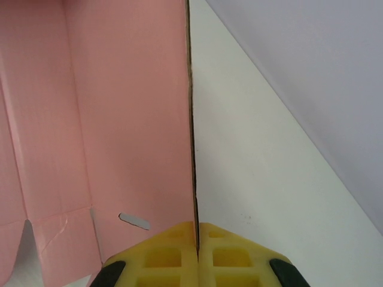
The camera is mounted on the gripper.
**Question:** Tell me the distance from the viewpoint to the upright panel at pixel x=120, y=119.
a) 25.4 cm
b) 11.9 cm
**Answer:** b

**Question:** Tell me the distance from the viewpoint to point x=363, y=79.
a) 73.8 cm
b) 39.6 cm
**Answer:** b

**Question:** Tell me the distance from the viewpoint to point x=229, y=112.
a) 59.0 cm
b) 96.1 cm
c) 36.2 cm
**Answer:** c

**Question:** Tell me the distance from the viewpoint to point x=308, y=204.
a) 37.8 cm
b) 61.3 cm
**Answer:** a

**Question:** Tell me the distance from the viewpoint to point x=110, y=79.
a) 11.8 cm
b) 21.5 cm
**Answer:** a

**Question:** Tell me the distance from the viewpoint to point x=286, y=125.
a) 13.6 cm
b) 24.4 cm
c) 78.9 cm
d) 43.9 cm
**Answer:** d

